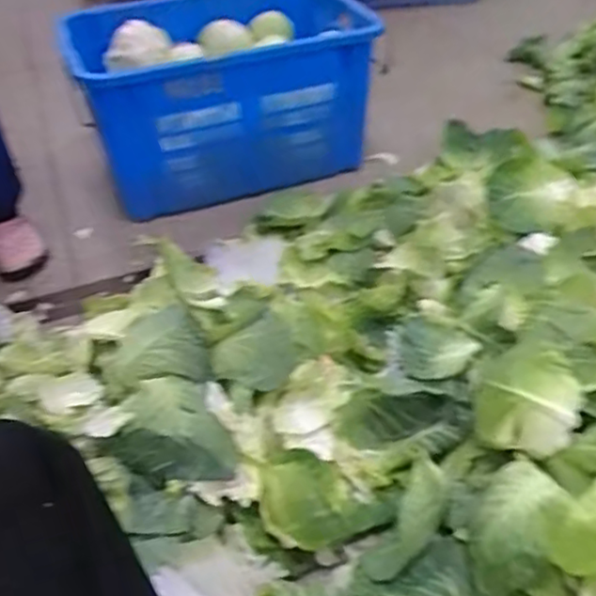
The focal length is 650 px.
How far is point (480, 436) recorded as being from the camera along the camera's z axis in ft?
2.733

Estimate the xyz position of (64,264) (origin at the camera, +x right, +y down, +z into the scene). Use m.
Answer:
(-0.500, -0.072, 1.400)

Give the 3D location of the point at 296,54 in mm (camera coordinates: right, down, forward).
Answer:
(-3, -525, 1388)

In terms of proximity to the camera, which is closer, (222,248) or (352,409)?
(352,409)

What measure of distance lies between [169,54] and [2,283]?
707 mm

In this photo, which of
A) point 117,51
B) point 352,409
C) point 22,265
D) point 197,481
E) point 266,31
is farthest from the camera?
point 266,31

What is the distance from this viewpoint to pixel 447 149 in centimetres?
149.9

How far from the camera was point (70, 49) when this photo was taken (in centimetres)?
150.3

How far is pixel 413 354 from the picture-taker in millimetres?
998

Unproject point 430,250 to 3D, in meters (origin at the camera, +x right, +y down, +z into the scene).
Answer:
(0.256, -0.092, 1.250)

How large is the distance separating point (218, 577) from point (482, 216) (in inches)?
30.45

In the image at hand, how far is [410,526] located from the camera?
766mm

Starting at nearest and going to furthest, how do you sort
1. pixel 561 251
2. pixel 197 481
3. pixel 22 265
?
1. pixel 197 481
2. pixel 561 251
3. pixel 22 265

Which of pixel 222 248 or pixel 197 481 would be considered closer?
pixel 197 481

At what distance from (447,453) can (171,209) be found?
0.939 meters

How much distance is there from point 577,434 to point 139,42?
1.342 m

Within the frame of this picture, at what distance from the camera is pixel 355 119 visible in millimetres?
1518

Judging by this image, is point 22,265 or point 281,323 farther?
point 22,265

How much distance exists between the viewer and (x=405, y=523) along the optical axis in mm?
767

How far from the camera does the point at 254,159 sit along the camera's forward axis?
58.17 inches

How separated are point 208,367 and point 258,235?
56.9cm

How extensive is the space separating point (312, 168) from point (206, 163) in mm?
274

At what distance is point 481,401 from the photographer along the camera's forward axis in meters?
0.843
